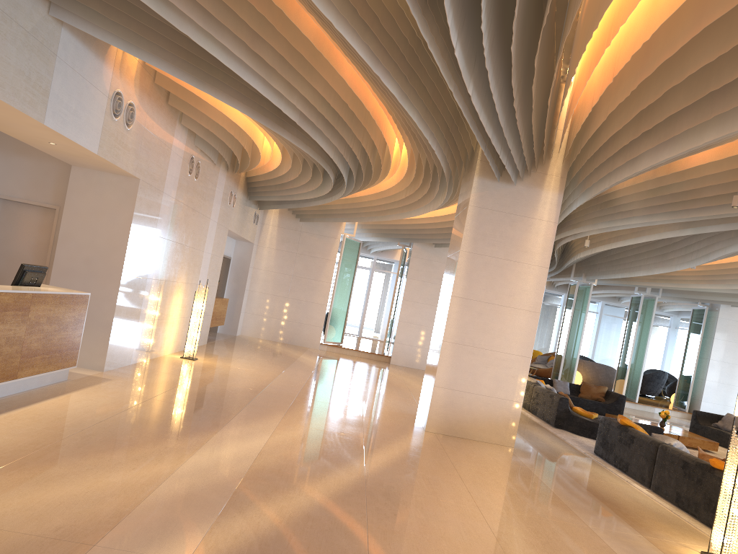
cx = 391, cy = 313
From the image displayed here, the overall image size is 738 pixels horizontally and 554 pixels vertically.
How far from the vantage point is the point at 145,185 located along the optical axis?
8.69 meters

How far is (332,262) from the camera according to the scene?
18.4 metres

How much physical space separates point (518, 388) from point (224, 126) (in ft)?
19.8

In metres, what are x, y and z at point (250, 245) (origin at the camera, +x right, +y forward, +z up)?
(-3.90, 17.70, 1.89)

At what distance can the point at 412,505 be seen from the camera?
5.23 m

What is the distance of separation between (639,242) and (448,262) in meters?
3.84

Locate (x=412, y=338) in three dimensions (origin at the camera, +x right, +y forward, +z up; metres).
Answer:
(0.61, 18.29, -0.71)

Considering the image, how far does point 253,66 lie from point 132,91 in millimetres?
2313

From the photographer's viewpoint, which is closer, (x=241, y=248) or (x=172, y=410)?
(x=172, y=410)

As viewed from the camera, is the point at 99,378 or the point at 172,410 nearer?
the point at 172,410

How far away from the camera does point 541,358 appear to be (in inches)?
879

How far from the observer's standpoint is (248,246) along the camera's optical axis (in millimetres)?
17701

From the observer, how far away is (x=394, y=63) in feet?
18.7

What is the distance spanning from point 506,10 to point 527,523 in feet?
14.4

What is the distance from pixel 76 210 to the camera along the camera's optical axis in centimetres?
843

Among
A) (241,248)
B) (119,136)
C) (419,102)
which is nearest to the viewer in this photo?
(419,102)

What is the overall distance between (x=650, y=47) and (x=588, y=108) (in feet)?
4.52

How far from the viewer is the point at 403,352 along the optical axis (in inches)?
720

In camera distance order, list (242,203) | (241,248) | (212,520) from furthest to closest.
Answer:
(241,248) → (242,203) → (212,520)

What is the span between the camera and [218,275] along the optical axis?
1413cm

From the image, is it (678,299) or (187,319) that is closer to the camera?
(187,319)

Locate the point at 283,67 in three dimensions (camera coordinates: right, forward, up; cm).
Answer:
(-110, 651, 251)

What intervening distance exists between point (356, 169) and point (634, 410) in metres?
12.0
